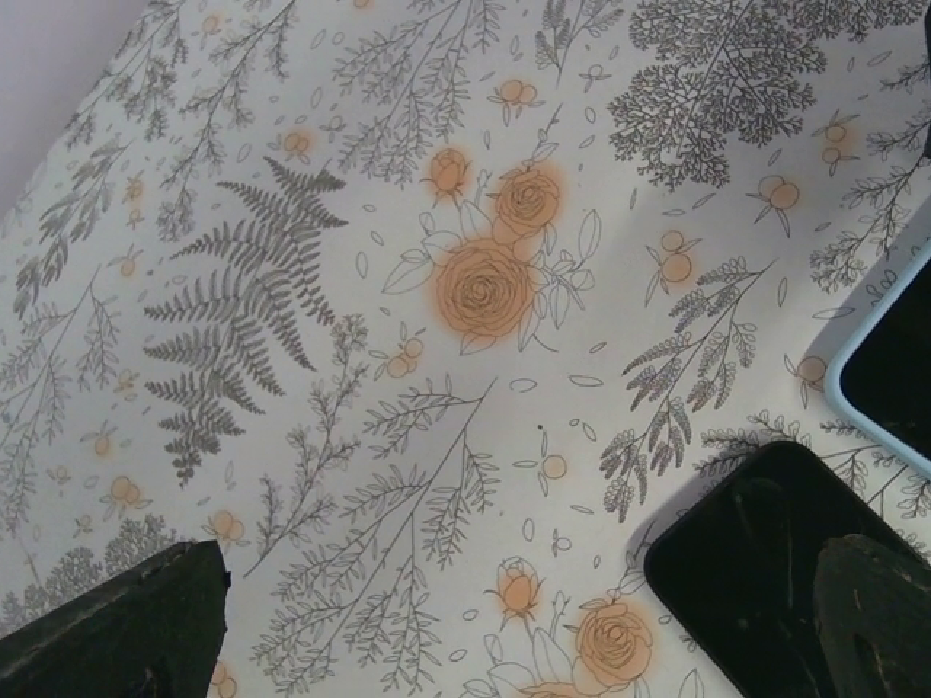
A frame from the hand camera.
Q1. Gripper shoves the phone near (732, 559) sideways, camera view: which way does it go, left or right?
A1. right

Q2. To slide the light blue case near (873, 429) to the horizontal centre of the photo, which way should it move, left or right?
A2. left

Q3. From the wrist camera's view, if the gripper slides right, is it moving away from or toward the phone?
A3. toward

